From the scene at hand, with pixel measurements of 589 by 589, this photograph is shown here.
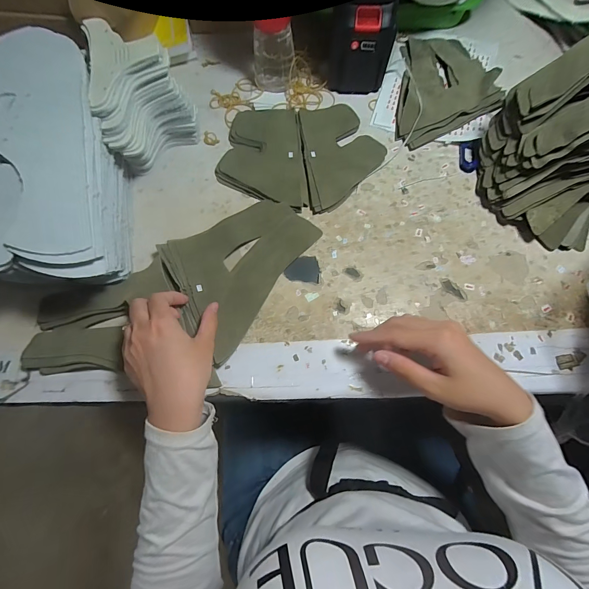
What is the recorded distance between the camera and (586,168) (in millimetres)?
346

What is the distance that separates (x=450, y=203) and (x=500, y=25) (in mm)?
343

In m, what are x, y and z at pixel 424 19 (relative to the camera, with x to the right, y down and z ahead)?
(0.195, -0.411, 0.480)

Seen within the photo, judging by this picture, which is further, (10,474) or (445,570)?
(10,474)

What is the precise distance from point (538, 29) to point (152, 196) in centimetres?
63.2

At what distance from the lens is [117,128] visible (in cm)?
34.1

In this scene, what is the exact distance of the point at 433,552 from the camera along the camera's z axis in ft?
0.67

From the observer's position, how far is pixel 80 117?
0.31 meters

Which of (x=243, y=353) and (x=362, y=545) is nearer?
(x=362, y=545)

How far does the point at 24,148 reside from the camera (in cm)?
30.1

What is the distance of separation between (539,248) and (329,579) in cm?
39.5

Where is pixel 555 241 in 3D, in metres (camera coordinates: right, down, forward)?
(0.301, -0.061, 0.371)

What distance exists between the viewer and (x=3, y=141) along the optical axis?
0.996ft

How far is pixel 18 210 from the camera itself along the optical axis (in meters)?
0.29

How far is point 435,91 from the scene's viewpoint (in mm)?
444

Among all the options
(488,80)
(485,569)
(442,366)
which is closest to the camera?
(485,569)

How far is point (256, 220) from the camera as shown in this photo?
387 millimetres

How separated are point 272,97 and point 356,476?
51.1 centimetres

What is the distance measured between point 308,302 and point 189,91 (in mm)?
360

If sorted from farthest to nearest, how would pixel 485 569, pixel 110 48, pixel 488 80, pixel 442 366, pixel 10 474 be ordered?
pixel 10 474 → pixel 488 80 → pixel 110 48 → pixel 442 366 → pixel 485 569

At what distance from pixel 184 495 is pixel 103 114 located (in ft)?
1.22

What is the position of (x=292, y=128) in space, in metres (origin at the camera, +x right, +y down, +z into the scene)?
(-0.002, -0.221, 0.427)
